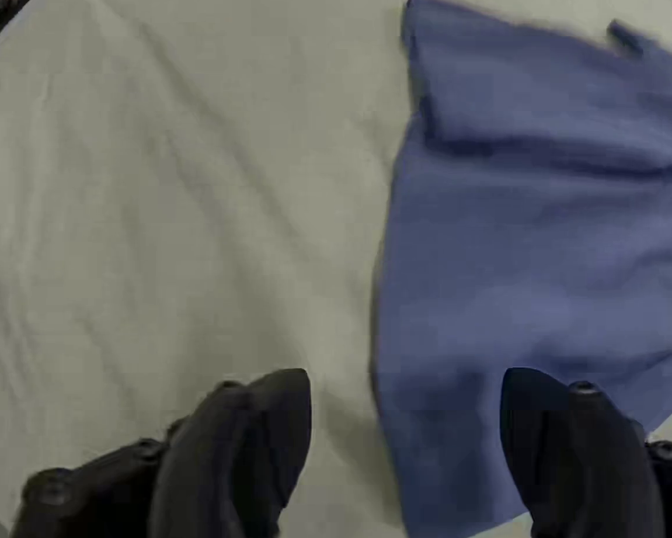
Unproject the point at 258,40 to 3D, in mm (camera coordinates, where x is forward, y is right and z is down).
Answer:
(205, -66, -165)

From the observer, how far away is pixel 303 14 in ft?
0.705

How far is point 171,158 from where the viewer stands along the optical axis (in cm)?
18.0

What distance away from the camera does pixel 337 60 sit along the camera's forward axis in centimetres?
19.2

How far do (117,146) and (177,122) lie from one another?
48mm

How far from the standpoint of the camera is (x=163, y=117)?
18.6cm

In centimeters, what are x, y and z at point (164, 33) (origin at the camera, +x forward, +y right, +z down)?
(22.3, -16.4, -19.6)

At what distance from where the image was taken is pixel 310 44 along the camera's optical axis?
7.85 inches

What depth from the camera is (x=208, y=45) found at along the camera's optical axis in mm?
208

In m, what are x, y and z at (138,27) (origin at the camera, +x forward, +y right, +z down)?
(0.233, -0.207, -0.218)

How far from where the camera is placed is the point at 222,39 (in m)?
0.209

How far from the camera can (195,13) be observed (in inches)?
9.05

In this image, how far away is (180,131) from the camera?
18.1cm
